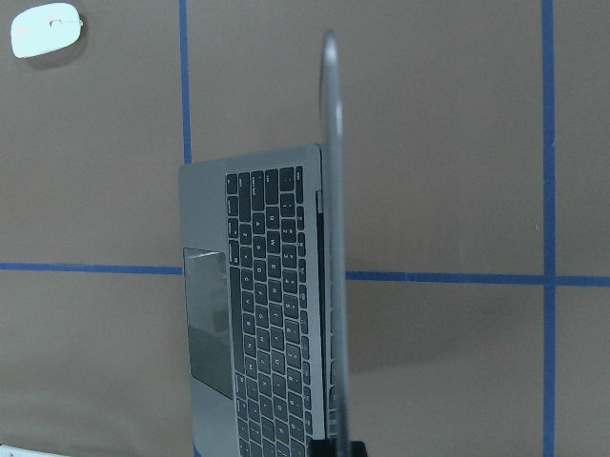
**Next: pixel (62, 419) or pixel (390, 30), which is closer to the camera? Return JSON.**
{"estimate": "pixel (390, 30)"}

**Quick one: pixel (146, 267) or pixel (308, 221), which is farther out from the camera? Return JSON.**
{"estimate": "pixel (146, 267)"}

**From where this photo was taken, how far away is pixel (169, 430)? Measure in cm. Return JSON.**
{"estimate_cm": 56.8}

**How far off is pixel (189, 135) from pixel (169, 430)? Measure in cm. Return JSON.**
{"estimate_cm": 37.7}

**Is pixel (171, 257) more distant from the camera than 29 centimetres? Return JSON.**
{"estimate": true}

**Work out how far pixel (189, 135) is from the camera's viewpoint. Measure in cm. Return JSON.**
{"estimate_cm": 54.2}

